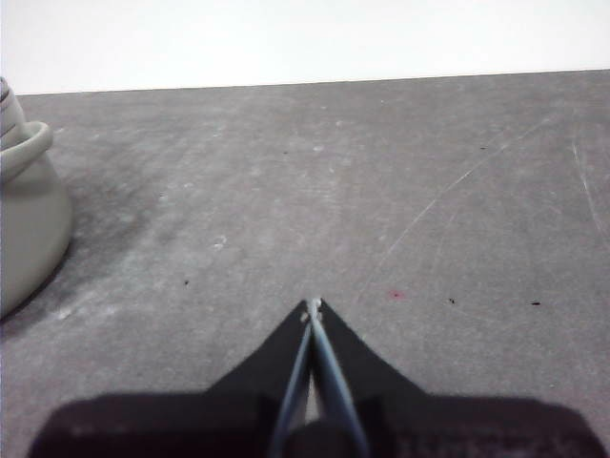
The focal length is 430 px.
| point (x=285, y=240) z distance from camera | 36.5cm. |
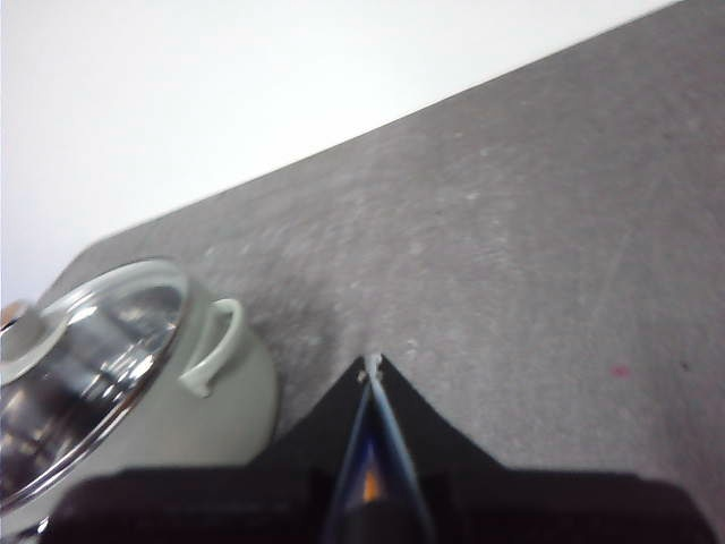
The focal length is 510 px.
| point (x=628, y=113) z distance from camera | 52.1cm. |
